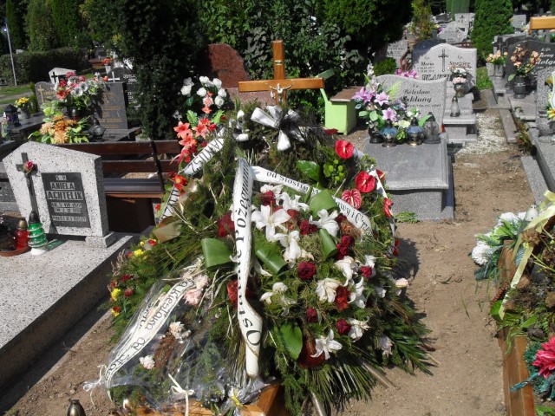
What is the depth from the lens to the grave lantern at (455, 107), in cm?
710.0
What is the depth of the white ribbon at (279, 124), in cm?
340.0
